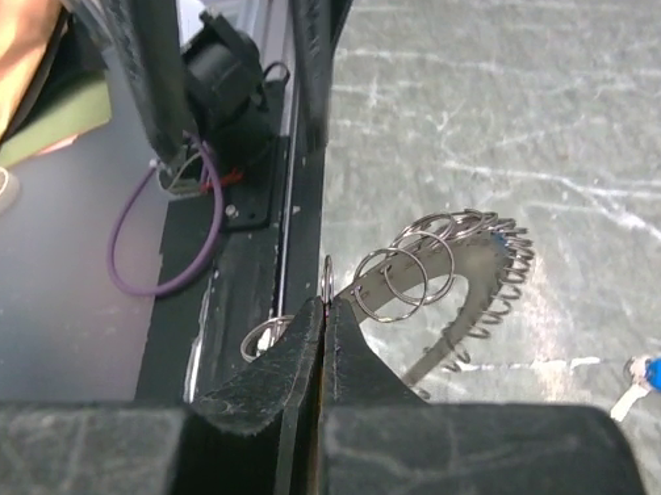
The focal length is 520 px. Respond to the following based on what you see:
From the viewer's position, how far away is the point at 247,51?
0.447 meters

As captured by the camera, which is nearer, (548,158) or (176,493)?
(176,493)

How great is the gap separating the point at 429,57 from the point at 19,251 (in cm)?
49.9

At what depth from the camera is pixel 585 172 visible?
43.9cm

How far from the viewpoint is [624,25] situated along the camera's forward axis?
511mm

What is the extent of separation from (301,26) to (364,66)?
50.5 centimetres

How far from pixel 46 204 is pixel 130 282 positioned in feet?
0.604

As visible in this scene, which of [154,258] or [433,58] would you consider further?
[433,58]

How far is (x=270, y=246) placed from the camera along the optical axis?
48.6 centimetres

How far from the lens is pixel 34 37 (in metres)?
0.738

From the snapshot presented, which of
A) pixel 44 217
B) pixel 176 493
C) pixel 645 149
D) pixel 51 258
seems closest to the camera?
pixel 176 493

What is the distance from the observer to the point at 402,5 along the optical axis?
62.0 cm

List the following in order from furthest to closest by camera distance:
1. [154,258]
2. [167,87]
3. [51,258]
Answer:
[51,258], [154,258], [167,87]

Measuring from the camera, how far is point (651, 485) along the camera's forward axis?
0.316m

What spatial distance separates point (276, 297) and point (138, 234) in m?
0.179

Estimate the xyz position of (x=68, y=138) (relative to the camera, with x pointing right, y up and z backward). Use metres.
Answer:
(-0.326, 0.136, -0.649)

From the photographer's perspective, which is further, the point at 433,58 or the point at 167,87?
the point at 433,58

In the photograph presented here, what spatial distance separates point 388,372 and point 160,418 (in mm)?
62

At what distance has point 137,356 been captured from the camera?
46.2 centimetres

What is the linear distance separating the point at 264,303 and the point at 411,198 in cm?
16.3

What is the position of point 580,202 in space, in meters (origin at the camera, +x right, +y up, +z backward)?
(0.210, 0.038, -0.426)

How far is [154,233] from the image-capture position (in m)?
0.532

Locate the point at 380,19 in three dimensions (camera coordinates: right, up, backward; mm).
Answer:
(60, 276, -620)
